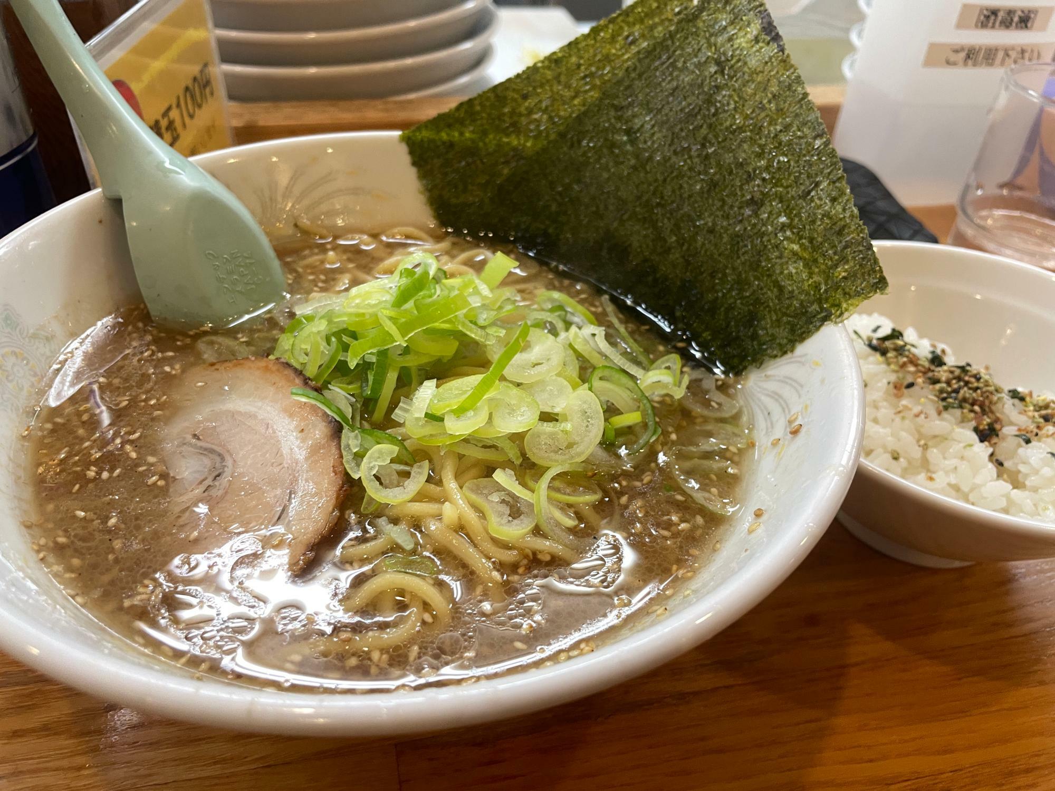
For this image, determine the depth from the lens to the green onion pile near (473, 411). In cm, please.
25.2 centimeters.

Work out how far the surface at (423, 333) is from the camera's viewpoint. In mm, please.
271 millimeters.

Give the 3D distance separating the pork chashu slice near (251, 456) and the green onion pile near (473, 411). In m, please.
0.057 meters.

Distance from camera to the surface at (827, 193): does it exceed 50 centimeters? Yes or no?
No.

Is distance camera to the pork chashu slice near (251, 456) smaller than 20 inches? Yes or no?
Yes.

